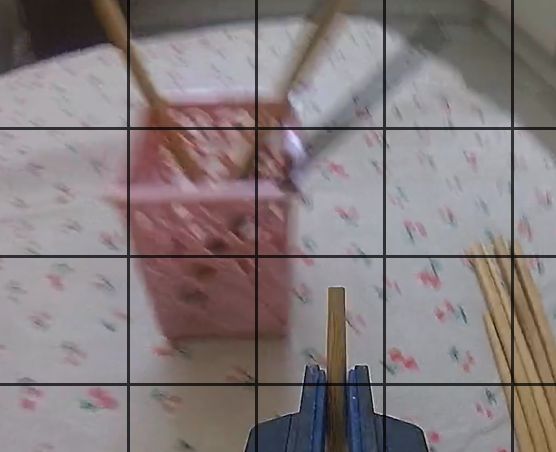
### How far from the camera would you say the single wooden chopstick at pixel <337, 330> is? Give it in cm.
14.0 centimetres

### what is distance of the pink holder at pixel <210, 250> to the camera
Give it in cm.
20.4 centimetres

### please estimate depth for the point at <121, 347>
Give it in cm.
24.8 centimetres

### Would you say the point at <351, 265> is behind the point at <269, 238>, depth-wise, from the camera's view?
yes

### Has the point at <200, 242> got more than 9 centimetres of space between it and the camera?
yes

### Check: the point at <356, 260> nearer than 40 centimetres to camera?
yes

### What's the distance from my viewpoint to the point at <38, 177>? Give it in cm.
34.5 centimetres

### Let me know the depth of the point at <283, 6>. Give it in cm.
118.5 centimetres

